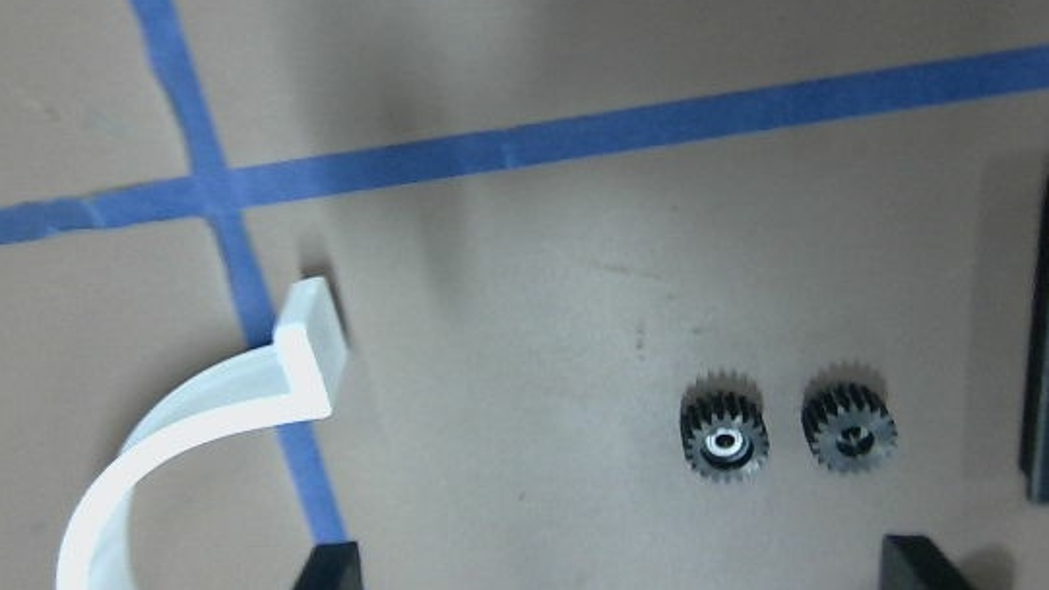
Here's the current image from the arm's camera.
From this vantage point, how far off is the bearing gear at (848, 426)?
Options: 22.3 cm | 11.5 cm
22.3 cm
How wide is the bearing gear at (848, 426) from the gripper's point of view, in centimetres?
2.1 cm
